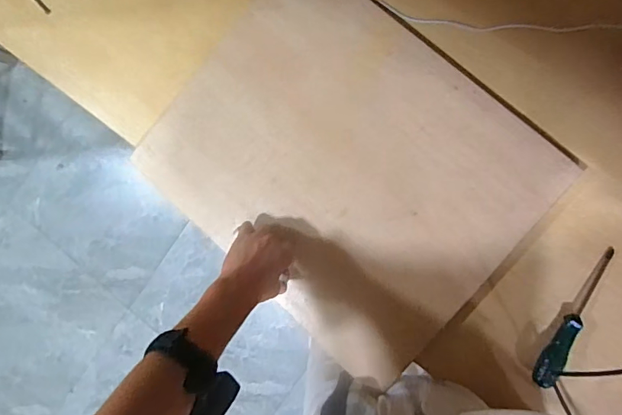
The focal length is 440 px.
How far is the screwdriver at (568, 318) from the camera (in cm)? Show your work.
Edge pixels: (608, 247), (546, 388)
Physical size across the view ~ 19.1 cm
Size in pixels = sqrt((608 - 546)**2 + (388 - 247)**2) = 154 px
Depth = focal length * physical size / size in pixels = 440 * 19.1 / 154 = 54.6 cm
